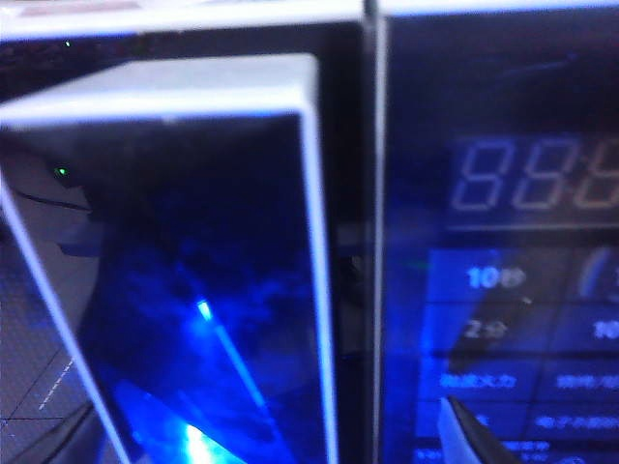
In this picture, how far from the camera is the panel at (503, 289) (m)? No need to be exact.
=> 0.09 m
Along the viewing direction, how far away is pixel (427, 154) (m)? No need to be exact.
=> 0.07 m
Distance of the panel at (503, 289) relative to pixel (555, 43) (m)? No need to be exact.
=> 0.05 m
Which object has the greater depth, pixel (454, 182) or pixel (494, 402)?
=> pixel (494, 402)
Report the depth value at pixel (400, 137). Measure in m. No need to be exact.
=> 0.07 m
